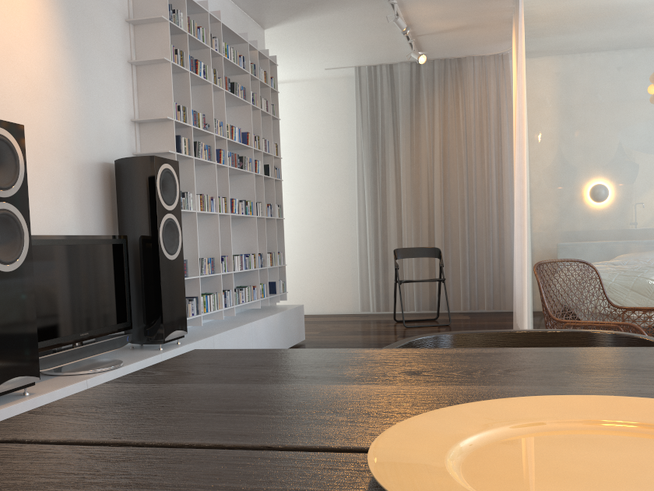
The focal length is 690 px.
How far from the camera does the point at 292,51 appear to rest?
708 centimetres

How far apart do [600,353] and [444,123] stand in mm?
6725

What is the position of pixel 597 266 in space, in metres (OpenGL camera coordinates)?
(1.73, -0.14, -4.35)

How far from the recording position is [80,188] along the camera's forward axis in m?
3.49

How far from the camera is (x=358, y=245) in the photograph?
775 cm

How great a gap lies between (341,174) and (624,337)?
23.0 feet

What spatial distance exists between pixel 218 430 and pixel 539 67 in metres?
4.26

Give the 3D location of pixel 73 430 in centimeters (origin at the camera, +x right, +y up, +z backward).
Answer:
(-25, -18, -68)

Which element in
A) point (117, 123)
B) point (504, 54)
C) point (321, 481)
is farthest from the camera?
point (504, 54)

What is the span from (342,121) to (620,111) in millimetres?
4203

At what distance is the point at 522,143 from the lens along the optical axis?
5260 millimetres

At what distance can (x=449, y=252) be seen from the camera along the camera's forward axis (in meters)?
7.49

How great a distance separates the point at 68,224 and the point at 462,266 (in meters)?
4.89

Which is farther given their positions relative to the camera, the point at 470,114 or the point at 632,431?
the point at 470,114

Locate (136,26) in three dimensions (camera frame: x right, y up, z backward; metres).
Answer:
(-1.09, 1.25, -4.07)

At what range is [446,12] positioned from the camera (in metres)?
6.00

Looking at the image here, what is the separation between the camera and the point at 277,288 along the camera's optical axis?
573 centimetres

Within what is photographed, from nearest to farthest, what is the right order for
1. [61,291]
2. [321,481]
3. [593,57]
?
[321,481], [61,291], [593,57]

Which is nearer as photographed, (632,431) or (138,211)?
(632,431)

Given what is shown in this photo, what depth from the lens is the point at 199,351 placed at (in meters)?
1.16

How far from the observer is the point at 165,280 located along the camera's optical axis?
3618 mm

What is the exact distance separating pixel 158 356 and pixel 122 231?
2.29 feet

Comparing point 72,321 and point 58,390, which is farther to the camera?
point 72,321
